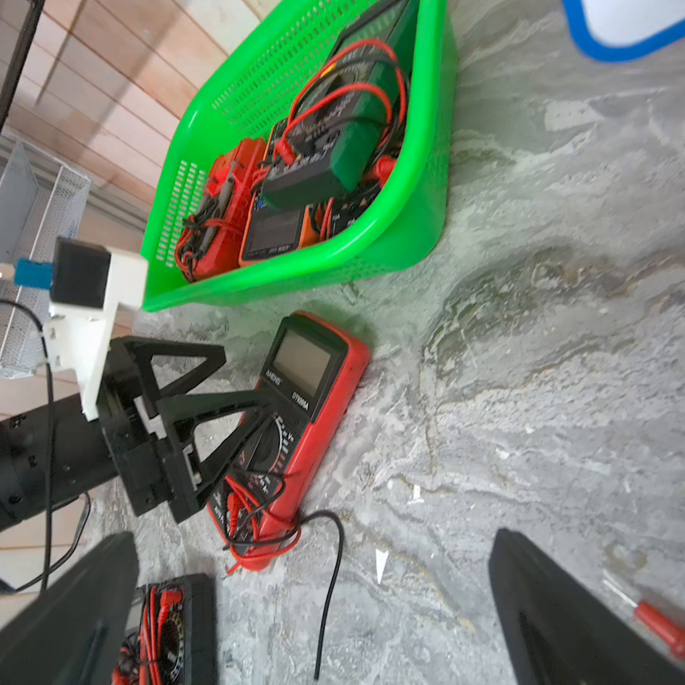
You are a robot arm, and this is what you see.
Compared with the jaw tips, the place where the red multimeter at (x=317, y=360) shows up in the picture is higher.
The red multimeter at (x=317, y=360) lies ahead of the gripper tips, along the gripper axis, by 7.9 inches.
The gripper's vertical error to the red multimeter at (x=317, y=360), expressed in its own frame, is 2.4 inches down.
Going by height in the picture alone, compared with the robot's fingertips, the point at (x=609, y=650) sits lower.
